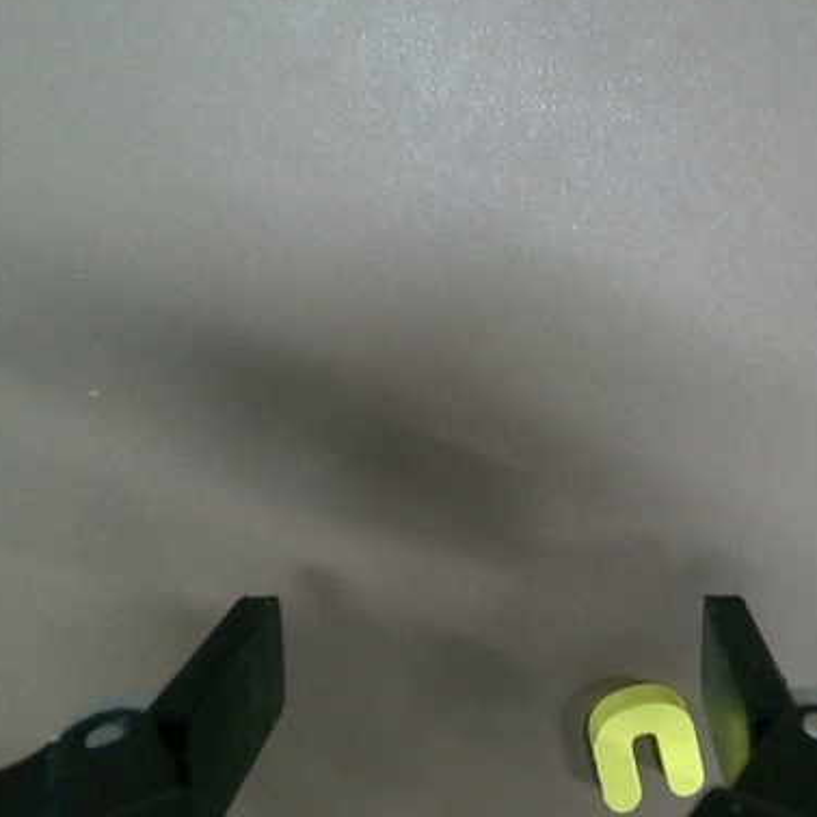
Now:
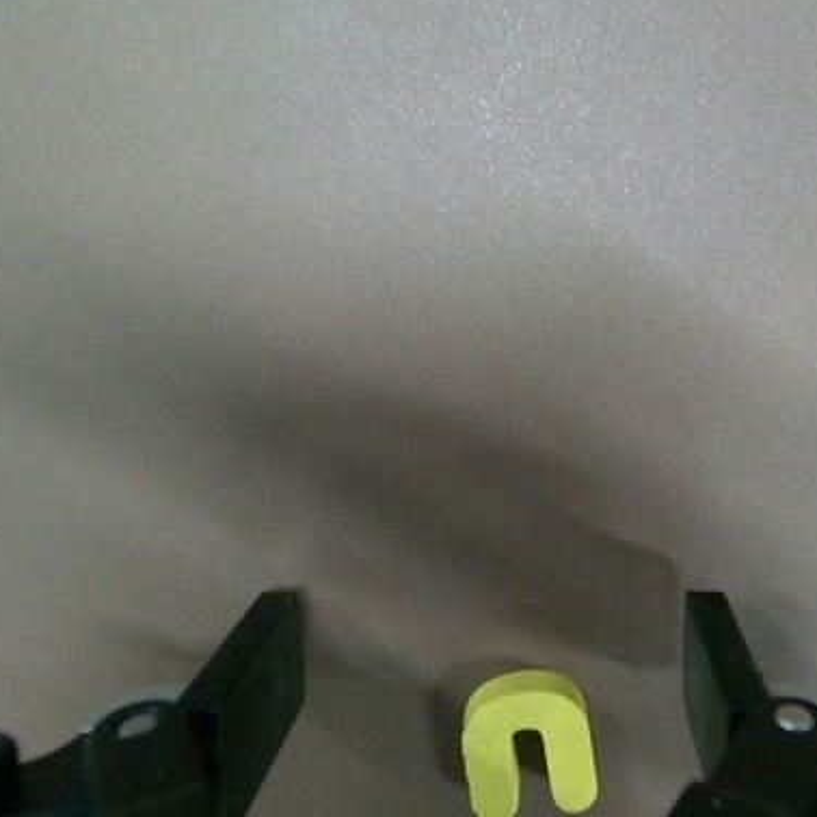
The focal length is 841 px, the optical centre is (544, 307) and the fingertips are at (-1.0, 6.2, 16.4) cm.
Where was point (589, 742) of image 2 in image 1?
[695, 741]
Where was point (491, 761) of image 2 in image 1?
[618, 762]
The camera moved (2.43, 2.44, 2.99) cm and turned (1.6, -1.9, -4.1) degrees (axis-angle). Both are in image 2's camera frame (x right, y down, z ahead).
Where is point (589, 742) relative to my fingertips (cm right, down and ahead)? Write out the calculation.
Same point in image 1: (695, 741)
Lens distortion: small
Corrected for the turn = (695, 741) rotated by (-1.6, 1.9, 4.1) degrees = (693, 785)
Parallax in x = 693 − 589 = 104 px
Pixels from centre = 693 − 544 = 149 px
Depth = (focal length × move right − pixels from centre × move ahead) ÷ parallax = (841 × 2.43 − 149 × 2.99) ÷ 104 = (2043.63 − 445.51) ÷ 104 = 1598.12 ÷ 104 = 15.4 cm
Right of the camera = (x − centre x) × depth ÷ focal length = (589 − 544) × 15.4 ÷ 841 = 0.8 cm
Down from the camera = (y − centre y) × depth ÷ focal length = (742 − 307) × 15.4 ÷ 841 = 8.0 cm
Offset = (right, down, depth) − fingertips = (0.8, 8.0, 15.4) − (-1.0, 6.2, 16.4) = (1.8, 1.8, -1.0) cm
Would closing now pinch that exact spot? maybe
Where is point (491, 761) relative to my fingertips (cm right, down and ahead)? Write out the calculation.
Same point in image 1: (618, 762)
Lens distortion: small
Corrected for the turn = (618, 762) rotated by (-1.6, 1.9, 4.1) degrees = (613, 799)
Parallax in x = 613 − 491 = 122 px
Pixels from centre = 613 − 544 = 69 px
Depth = (focal length × move right − pixels from centre × move ahead) ÷ parallax = (841 × 2.43 − 69 × 2.99) ÷ 122 = (2043.63 − 206.31) ÷ 122 = 1837.32 ÷ 122 = 15.1 cm
Right of the camera = (x − centre x) × depth ÷ focal length = (491 − 544) × 15.1 ÷ 841 = -1.0 cm
Down from the camera = (y − centre y) × depth ÷ focal length = (761 − 307) × 15.1 ÷ 841 = 8.2 cm
Offset = (right, down, depth) − fingertips = (-1.0, 8.2, 15.1) − (-1.0, 6.2, 16.4) = (0.0, 2.0, -1.3) cm
Would closing now pinch that exact spot? no
